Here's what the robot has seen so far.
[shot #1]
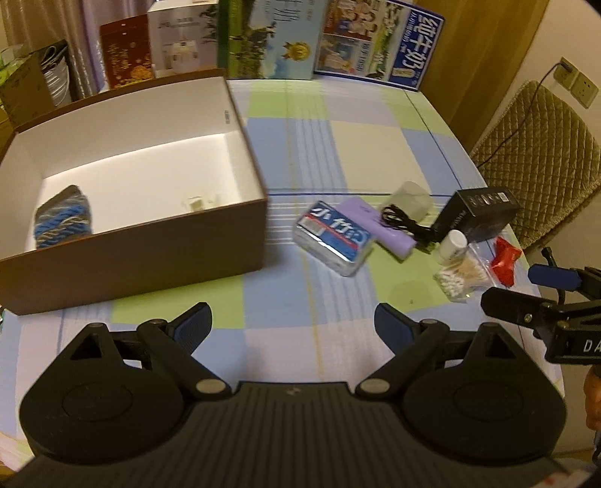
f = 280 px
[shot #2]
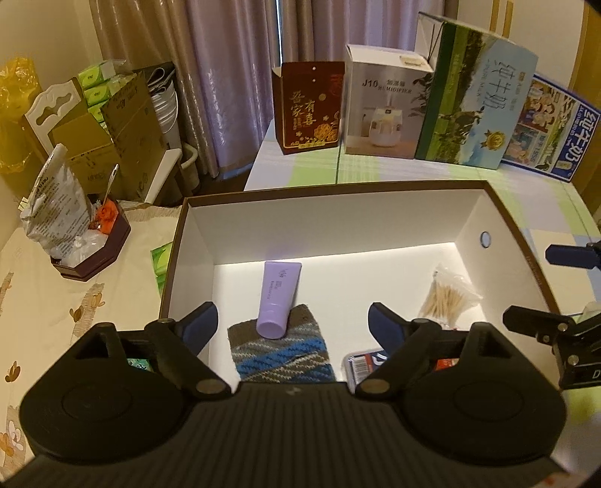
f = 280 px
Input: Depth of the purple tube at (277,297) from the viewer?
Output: 27.6 centimeters.
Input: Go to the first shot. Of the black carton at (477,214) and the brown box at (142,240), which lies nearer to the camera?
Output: That's the brown box.
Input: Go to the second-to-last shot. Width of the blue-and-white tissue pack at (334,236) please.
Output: That'd be about 5.8 centimeters.
